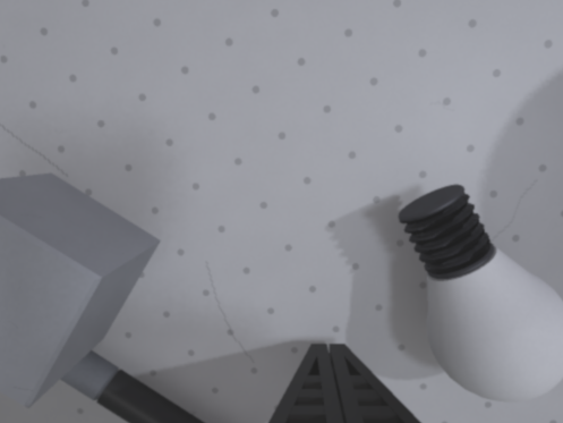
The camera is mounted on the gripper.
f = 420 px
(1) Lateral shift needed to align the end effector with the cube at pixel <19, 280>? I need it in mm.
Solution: 67 mm to the left.
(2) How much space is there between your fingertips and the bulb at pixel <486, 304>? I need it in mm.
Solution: It measures 49 mm.
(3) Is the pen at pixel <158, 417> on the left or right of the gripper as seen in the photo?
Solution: Left, that's it.
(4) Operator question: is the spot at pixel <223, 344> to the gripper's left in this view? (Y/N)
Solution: Y
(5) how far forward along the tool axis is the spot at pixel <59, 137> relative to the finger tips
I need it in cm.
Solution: Still 0.7 cm.
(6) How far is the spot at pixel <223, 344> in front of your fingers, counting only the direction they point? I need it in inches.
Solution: The spot at pixel <223, 344>: 0.3 in.
